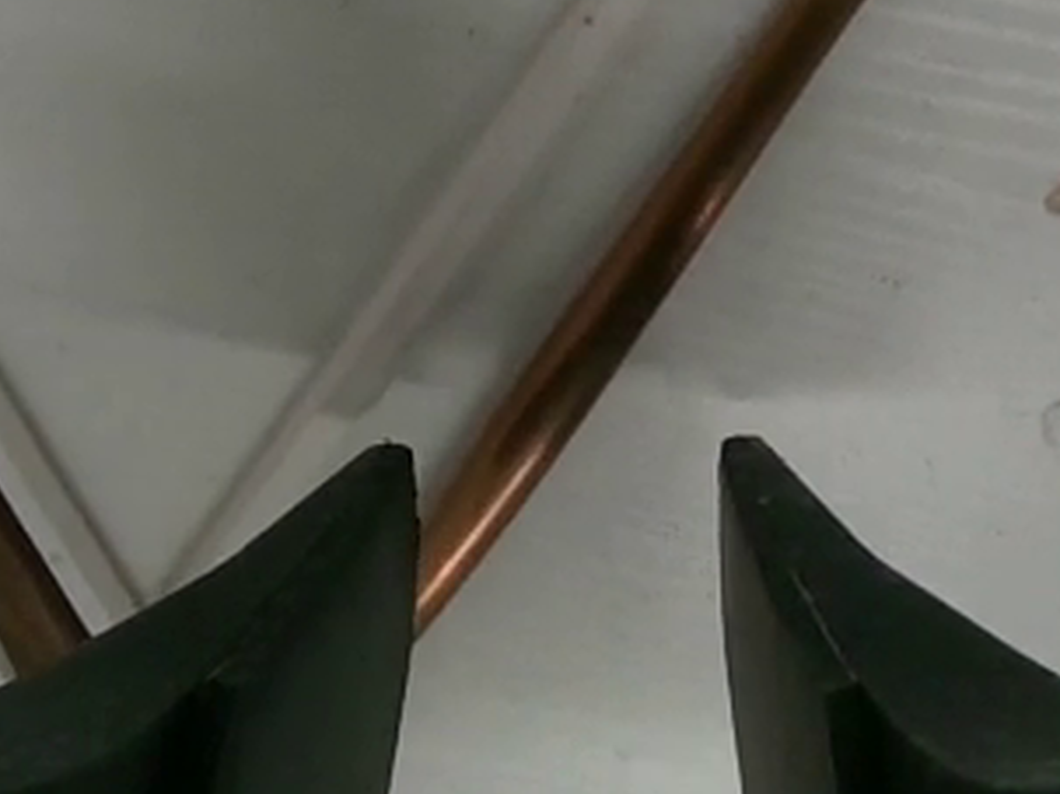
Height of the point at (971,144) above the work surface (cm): 0.0
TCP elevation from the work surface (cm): 1.5
